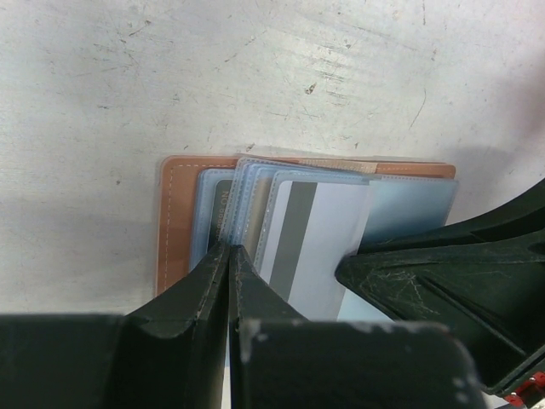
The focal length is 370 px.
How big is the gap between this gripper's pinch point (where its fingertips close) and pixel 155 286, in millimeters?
37

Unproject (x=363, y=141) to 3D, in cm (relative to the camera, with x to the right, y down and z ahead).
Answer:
(4.2, -2.9, 17.6)

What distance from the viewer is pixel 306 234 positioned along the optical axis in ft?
0.553

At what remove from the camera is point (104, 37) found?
108 millimetres

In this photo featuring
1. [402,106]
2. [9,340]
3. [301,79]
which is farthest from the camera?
[402,106]

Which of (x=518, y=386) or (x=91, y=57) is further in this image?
(x=518, y=386)

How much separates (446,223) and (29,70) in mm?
230

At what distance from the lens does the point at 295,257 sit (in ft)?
0.557

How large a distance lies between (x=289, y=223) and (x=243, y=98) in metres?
0.056

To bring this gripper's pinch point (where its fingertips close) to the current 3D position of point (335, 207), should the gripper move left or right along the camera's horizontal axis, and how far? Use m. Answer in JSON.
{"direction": "right", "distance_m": 0.046}

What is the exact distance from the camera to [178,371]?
0.157 ft

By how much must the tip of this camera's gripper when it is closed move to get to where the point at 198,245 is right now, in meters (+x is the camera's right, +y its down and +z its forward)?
(-0.013, -0.002, 0.003)

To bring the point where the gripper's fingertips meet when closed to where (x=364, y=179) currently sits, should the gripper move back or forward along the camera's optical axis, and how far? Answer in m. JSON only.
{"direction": "forward", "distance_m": 0.028}

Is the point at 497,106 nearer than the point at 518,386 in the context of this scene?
No

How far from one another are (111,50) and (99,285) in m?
0.088

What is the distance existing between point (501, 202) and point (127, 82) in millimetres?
246

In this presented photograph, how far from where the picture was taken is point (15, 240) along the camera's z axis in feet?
0.390

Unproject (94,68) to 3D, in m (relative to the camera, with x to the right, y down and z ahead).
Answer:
(-0.056, -0.042, 0.110)

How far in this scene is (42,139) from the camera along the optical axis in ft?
0.364

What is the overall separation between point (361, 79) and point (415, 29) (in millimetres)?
32

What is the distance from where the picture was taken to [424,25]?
0.543 ft

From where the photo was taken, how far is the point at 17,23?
0.317 feet

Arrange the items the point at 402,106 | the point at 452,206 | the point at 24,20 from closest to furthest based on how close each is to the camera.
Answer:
the point at 24,20 < the point at 402,106 < the point at 452,206

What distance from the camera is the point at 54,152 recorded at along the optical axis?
11.4 cm

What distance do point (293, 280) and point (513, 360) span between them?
0.096m

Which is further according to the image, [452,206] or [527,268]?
[452,206]

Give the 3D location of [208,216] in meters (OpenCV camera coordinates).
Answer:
(-0.026, 0.005, 0.148)
